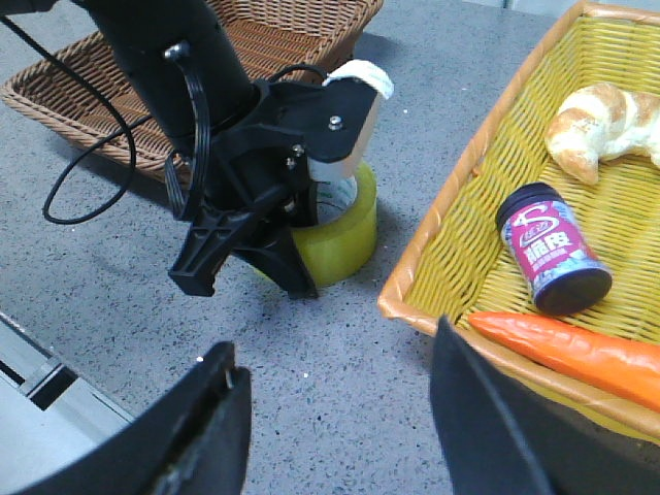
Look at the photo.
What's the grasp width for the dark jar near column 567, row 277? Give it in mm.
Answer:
43 millimetres
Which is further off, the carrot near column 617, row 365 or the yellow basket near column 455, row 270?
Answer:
The yellow basket
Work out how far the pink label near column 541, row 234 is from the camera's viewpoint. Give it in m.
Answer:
0.325 metres
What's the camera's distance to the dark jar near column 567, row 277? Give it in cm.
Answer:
30.2 centimetres
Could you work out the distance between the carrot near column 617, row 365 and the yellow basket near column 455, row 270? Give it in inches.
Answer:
4.1 inches
